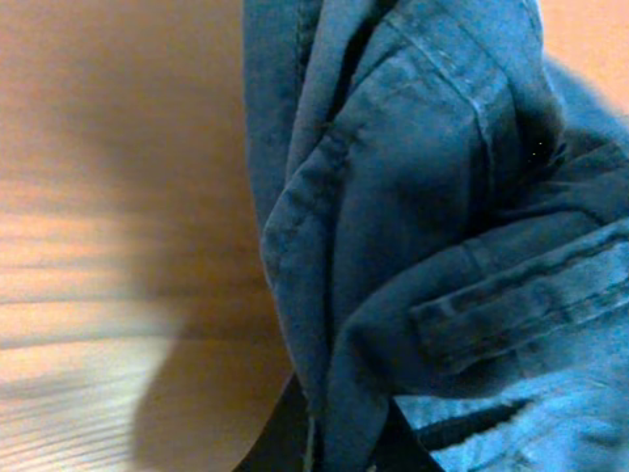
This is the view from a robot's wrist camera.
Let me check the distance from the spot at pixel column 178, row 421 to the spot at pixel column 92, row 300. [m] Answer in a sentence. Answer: The actual distance between the spot at pixel column 178, row 421 and the spot at pixel column 92, row 300 is close to 0.059 meters.
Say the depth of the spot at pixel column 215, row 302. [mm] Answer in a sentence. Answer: Measured from the camera, the spot at pixel column 215, row 302 is 177 millimeters away.
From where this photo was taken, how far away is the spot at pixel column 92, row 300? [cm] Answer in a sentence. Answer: The spot at pixel column 92, row 300 is at a depth of 16.5 centimeters.
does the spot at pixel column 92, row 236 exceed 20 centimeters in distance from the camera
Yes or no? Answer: no
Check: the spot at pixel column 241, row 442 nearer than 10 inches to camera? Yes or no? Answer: yes
